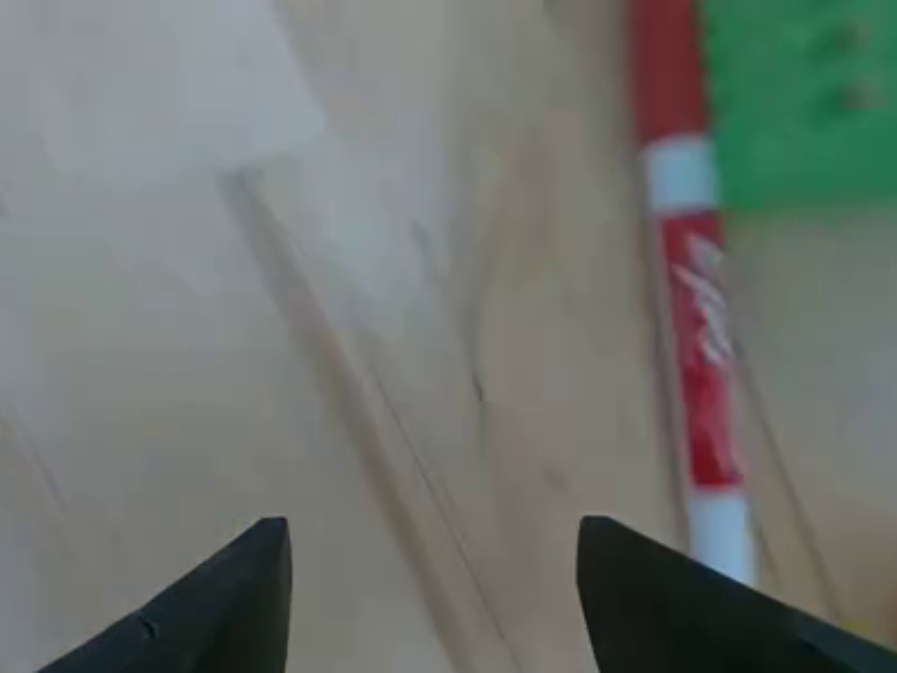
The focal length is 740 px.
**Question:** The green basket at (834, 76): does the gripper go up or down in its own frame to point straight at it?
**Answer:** Up.

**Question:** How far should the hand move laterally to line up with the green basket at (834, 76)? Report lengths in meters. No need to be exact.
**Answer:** Right 0.05 m.

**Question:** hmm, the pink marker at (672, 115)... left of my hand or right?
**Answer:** Right.

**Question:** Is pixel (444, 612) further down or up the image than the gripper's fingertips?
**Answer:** Down.

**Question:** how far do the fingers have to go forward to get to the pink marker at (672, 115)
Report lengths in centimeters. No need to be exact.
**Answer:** 4 cm.

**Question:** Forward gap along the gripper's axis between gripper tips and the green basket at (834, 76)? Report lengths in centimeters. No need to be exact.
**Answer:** 1 cm.

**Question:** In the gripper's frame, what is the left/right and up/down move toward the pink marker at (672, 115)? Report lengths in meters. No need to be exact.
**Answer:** Right 0.04 m, up 0.06 m.

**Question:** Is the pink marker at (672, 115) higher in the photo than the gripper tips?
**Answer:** Yes.

